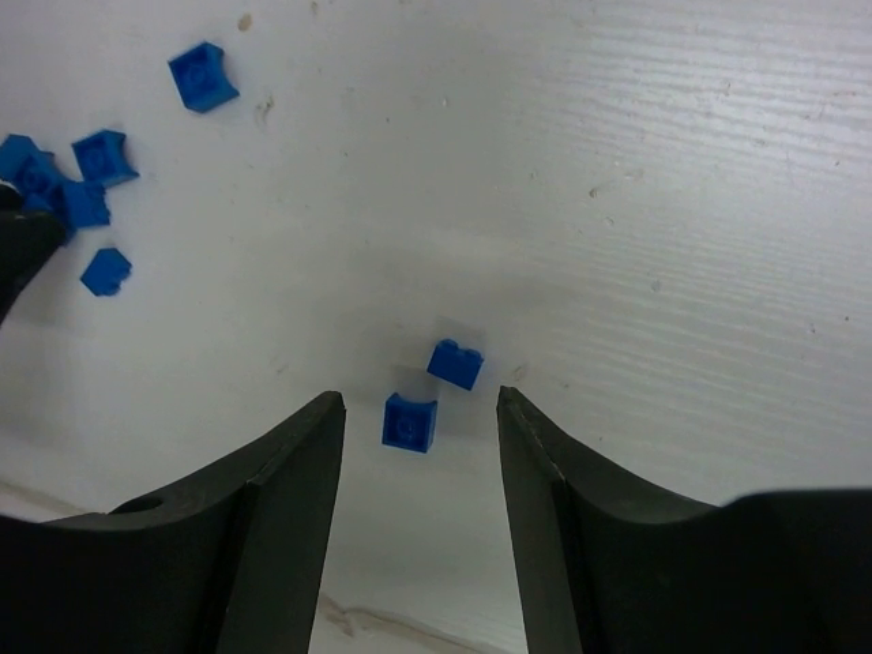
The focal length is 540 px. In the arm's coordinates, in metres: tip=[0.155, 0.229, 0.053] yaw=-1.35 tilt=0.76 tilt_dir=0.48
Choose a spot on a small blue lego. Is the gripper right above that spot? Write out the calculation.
Small blue lego: at (410, 421)
Spot straight below the gripper: (442, 378)
Error right in the image ≈ -0.011 m
Error up in the image ≈ -0.015 m
Image right, in the arm's axes = (cos(yaw), sin(yaw)) = (cos(-1.35), sin(-1.35)) = (0.219, -0.976)
Image up, in the arm's axes = (-sin(yaw), cos(yaw)) = (0.976, 0.219)
Move = error right * image right + error up * image up = -0.011 * (0.219, -0.976) + (-0.015) * (0.976, 0.219) = (-0.017, 0.007) m
Target = tip + move = (0.155, 0.229) + (-0.017, 0.007) = (0.138, 0.236) m
Distance to move = sqrt((-0.017)^2 + 0.007^2) = 0.018 m
Lined up (within 0.02 m)? 0.018 < 0.02, so yes
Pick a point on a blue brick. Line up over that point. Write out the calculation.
Blue brick: at (98, 153)
Spot straight below the gripper: (442, 378)
Error right in the image ≈ -0.119 m
Error up in the image ≈ 0.077 m
Image right, in the arm's axes = (cos(yaw), sin(yaw)) = (cos(-1.35), sin(-1.35)) = (0.219, -0.976)
Image up, in the arm's axes = (-sin(yaw), cos(yaw)) = (0.976, 0.219)
Move = error right * image right + error up * image up = -0.119 * (0.219, -0.976) + 0.077 * (0.976, 0.219) = (0.049, 0.133) m
Target = tip + move = (0.155, 0.229) + (0.049, 0.133) = (0.204, 0.362) m
Distance to move = sqrt(0.049^2 + 0.133^2) = 0.142 m
Lined up before moving (within 0.02 m)? 0.142 >= 0.02, so no
